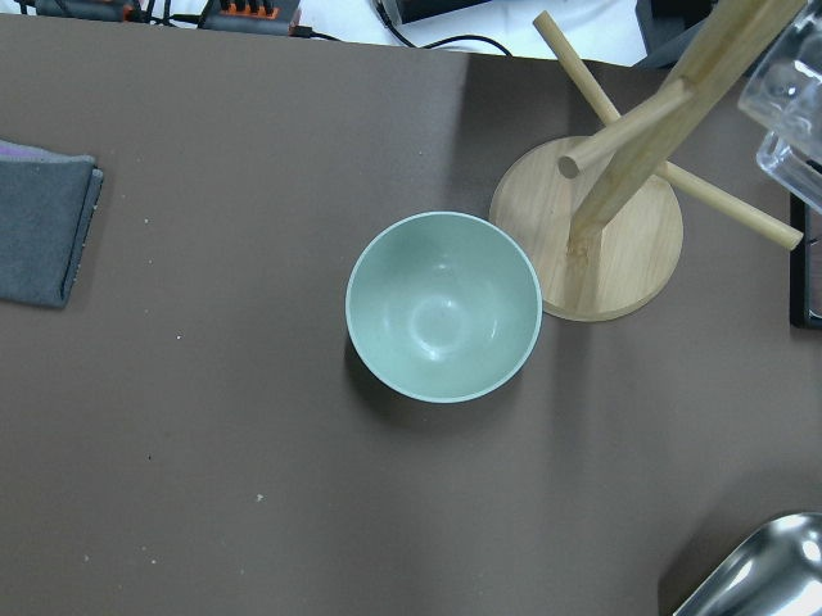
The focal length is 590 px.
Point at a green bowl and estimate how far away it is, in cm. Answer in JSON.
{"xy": [443, 298], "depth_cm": 45.5}
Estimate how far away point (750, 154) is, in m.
0.486
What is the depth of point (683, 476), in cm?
43.6
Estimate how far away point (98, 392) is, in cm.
45.9
